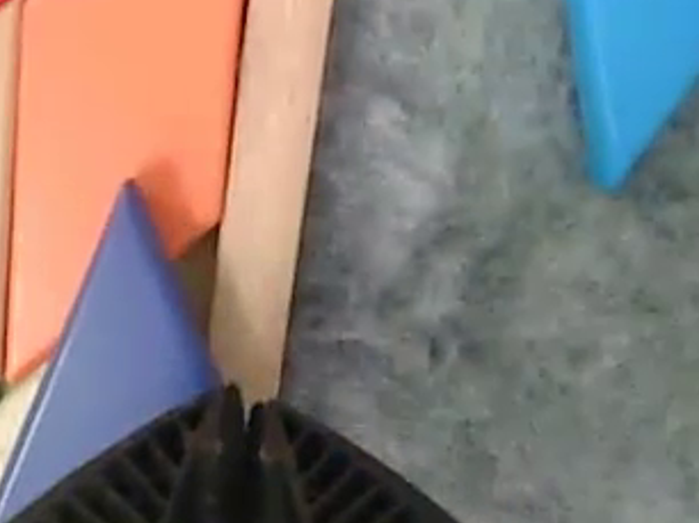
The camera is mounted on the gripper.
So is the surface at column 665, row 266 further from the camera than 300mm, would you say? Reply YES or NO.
NO.

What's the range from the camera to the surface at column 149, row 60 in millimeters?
122

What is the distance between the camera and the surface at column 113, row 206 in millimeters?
122

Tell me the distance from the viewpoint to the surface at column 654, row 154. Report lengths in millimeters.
136

